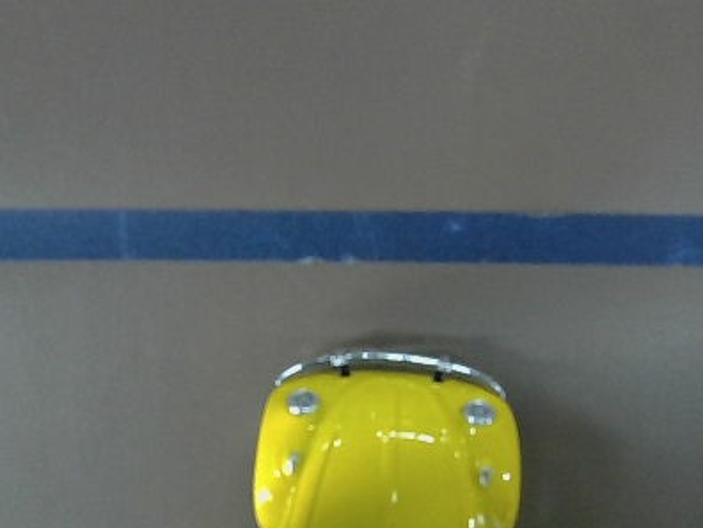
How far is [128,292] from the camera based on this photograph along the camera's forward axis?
0.164 metres

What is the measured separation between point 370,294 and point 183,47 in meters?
0.060

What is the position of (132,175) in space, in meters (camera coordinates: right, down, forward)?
(-0.043, -0.017, 0.163)

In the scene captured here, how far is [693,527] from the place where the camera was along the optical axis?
0.167m

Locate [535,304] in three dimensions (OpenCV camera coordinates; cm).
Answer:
(3.7, 0.8, 16.4)

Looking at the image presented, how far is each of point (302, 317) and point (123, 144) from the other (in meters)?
0.048

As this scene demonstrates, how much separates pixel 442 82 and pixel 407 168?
1.8 cm

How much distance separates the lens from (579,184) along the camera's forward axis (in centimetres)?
16.3

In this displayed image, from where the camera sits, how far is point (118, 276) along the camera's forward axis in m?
0.164

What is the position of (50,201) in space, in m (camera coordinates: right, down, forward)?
(-0.059, -0.012, 0.163)

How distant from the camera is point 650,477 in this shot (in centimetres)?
16.6

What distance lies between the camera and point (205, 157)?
0.163 m

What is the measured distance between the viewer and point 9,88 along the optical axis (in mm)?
162

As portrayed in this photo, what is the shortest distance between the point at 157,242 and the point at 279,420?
4.6 cm

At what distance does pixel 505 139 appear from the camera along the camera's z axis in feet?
0.533

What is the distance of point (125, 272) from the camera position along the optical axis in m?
0.164

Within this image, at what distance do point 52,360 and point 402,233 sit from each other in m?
0.075

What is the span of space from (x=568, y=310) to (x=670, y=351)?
22mm
